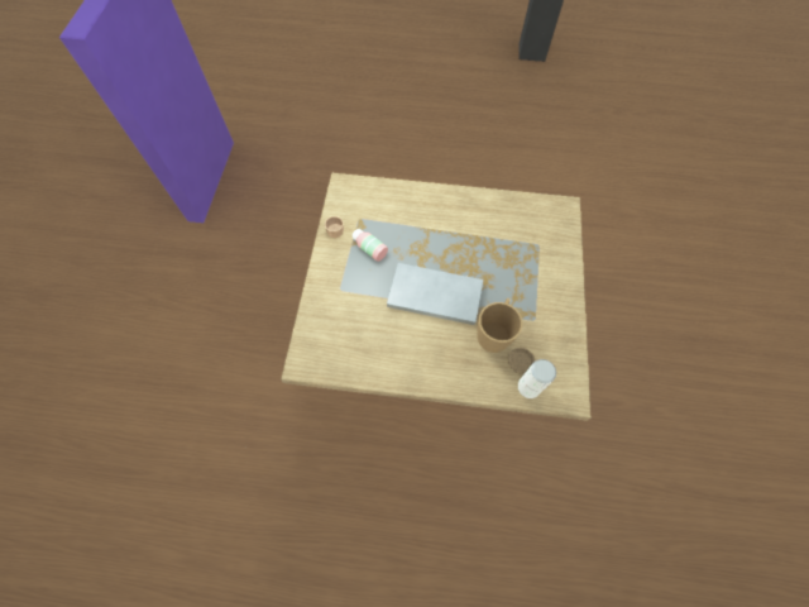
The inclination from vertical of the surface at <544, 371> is 90 degrees.
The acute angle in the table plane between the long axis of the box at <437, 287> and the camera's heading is 78 degrees.
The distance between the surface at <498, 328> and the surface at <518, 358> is 9.0 centimetres.
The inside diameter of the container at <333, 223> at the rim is 4.6 centimetres.
